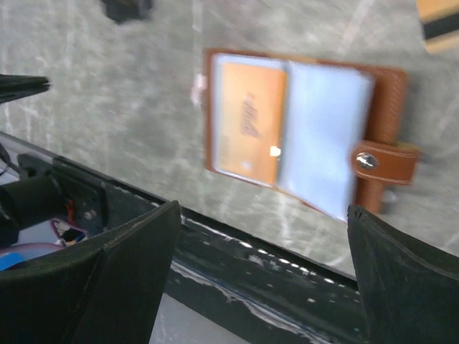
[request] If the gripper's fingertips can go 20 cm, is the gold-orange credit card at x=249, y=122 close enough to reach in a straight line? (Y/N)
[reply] Y
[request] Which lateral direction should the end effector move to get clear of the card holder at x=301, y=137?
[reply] left
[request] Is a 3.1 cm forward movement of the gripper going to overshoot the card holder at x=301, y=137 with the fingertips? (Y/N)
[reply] N
